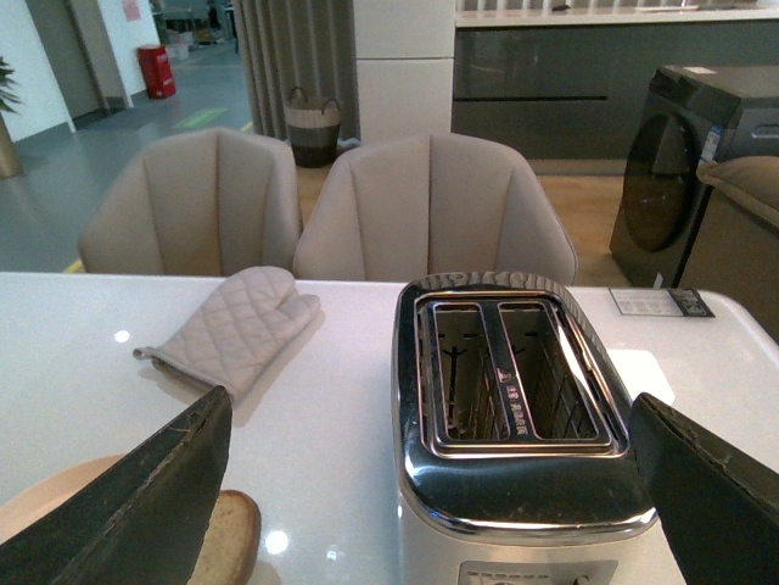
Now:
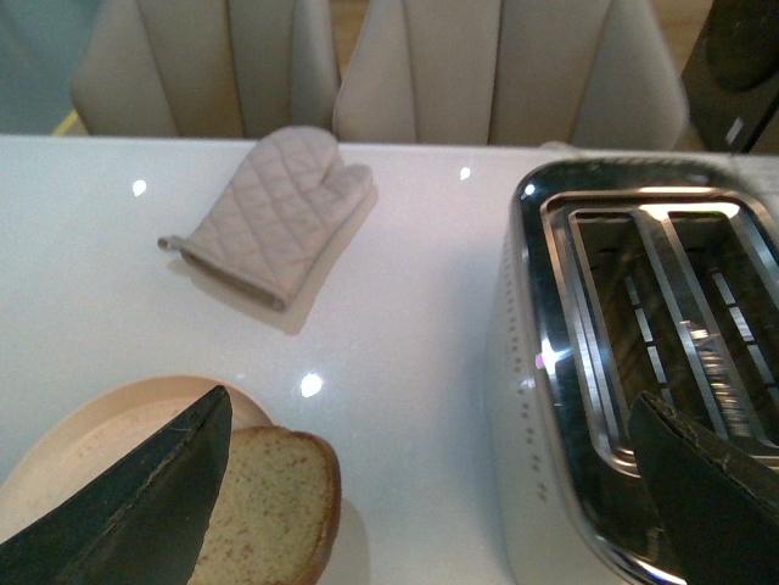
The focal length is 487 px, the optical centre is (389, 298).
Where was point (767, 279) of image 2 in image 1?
[564, 345]
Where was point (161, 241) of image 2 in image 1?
[136, 351]
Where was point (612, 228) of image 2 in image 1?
[466, 317]
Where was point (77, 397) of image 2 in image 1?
[39, 479]
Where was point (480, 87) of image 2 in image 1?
[416, 239]
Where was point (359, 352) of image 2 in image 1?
[295, 439]
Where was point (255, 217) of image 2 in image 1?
[218, 332]
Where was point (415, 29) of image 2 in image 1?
[362, 197]
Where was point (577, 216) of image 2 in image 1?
[439, 307]
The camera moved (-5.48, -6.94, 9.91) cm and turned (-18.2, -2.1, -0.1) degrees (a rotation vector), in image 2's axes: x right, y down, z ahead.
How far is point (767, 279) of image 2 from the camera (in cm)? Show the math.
In image 1: (564, 345)
Lens distortion: small
Corrected for the turn = (564, 345) rotated by (18.2, 2.1, 0.1) degrees = (588, 188)
Parallax in x = 588 − 767 = -179 px
Pixels from centre = 588 − 389 = 199 px
Depth = (focal length × move right − pixels from centre × move ahead) / parallax = (487 × (-5.48) − 199 × 9.91) / (-179) = (-2668.76 − 1972.09) / (-179) = -4640.85 / (-179) = 25.9 cm
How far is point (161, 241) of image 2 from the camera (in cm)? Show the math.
In image 1: (136, 351)
Lens distortion: small
Corrected for the turn = (136, 351) rotated by (18.2, 2.1, 0.1) degrees = (155, 195)
Parallax in y = 195 − 241 = -46 px
Pixels from centre = 195 − 298 = -103 px
Depth = (focal length × move down − pixels from centre × move ahead) / parallax = (487 × (-6.94) − (-103) × 9.91) / (-46) = (-3379.78 − (-1020.73)) / (-46) = -2359.05 / (-46) = 51.3 cm
